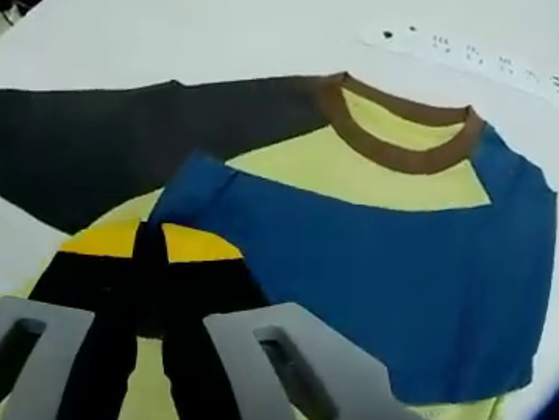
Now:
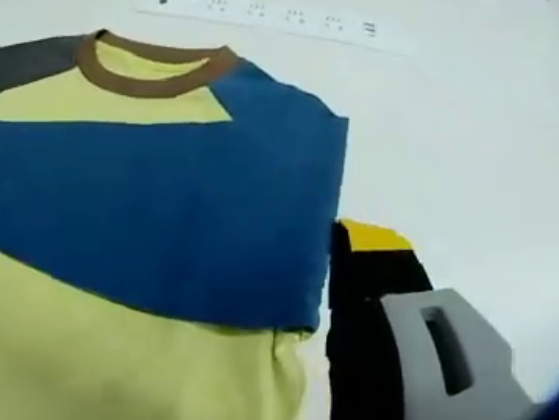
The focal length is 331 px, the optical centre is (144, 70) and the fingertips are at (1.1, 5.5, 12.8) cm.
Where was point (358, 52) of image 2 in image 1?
[555, 111]
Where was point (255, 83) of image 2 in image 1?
[499, 154]
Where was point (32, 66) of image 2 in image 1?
[264, 117]
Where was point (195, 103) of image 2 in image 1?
[458, 182]
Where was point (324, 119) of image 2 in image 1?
[545, 196]
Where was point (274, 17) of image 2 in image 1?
[491, 66]
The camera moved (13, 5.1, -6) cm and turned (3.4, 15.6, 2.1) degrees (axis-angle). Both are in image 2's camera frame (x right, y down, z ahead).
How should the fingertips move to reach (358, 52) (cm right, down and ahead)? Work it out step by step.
Match in image 1: (555, 111)
Lens distortion: too large to triangulate
Depth by eye ≈ 26.2 cm
Right of the camera ≈ 20.0 cm
Down from the camera ≈ -1.8 cm
Offset = (right, down, depth) − fingertips = (20.0, -1.8, 26.2) − (1.1, 5.5, 12.8) = (18.9, -7.3, 13.4) cm
Between the fingers? no
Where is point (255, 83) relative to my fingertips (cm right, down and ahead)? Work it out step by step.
Match in image 1: (499, 154)
Lens distortion: too large to triangulate
Depth by eye ≈ 24.4 cm
Right of the camera ≈ 8.5 cm
Down from the camera ≈ 1.0 cm
Offset = (right, down, depth) − fingertips = (8.5, 1.0, 24.4) − (1.1, 5.5, 12.8) = (7.4, -4.5, 11.6) cm
Between the fingers? no
